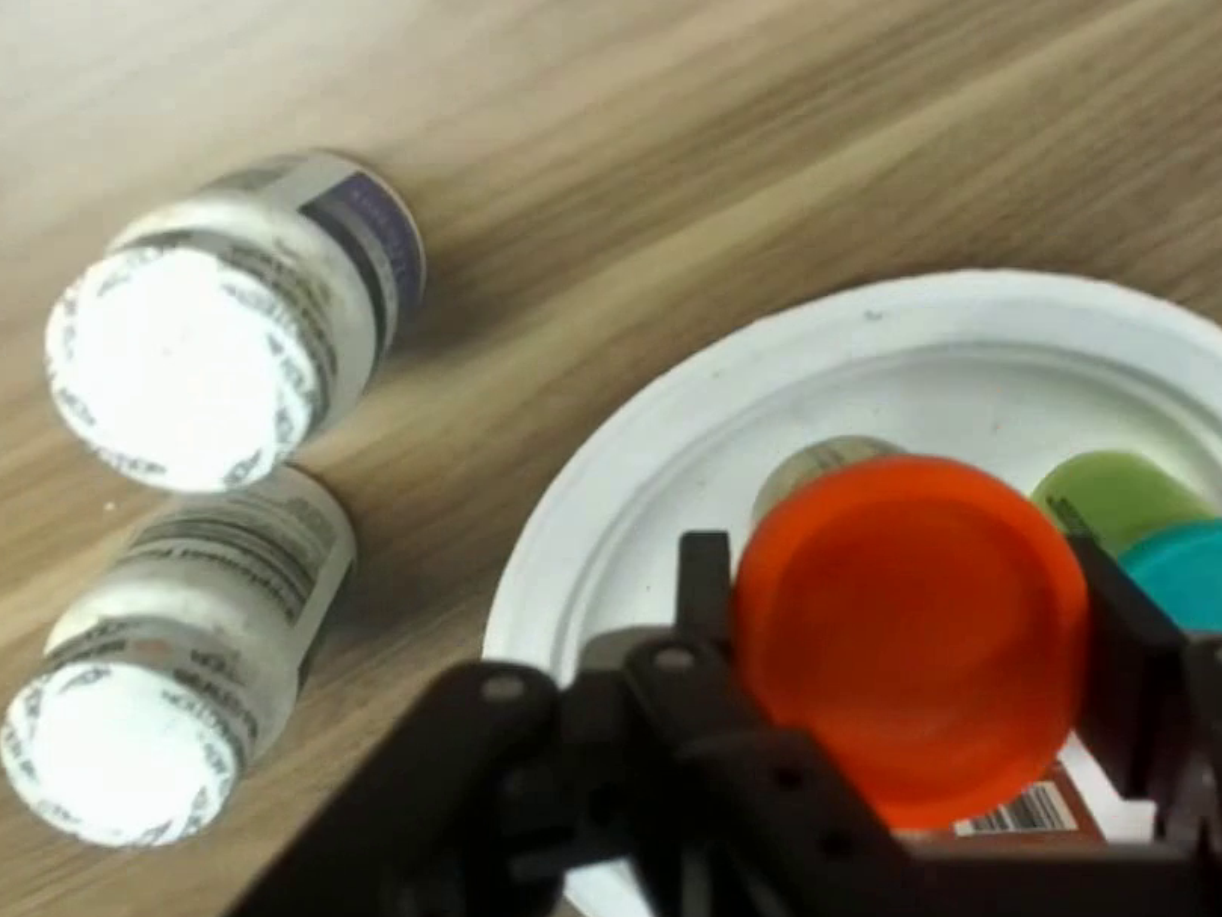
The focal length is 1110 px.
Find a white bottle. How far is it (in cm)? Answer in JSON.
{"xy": [156, 703], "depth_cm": 18.8}
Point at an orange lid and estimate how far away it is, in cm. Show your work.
Location: (907, 609)
Endpoints: (782, 502), (1058, 752)
Span in the image = √((1058 - 782)² + (752 - 502)²) = 372 px
Real span ≈ 5.1 cm
Depth = focal length · real span / span in the image = 1110 · 5.1 / 372 = 15.2 cm
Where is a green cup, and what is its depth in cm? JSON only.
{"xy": [1109, 496], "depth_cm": 24.8}
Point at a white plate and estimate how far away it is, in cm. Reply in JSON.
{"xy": [1008, 370], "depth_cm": 25.2}
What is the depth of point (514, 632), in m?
0.259
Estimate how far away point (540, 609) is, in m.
0.257
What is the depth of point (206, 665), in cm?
19.6
